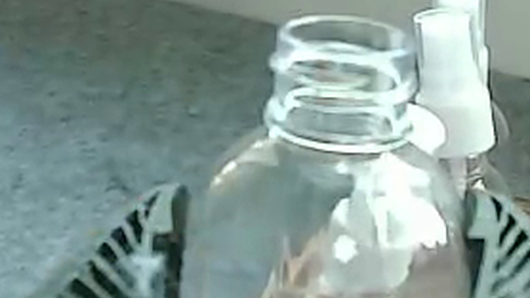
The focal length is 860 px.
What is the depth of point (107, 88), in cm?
50.5
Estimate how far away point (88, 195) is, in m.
0.41
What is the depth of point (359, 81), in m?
0.11
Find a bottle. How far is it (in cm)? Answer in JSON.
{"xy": [325, 283], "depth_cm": 10.8}
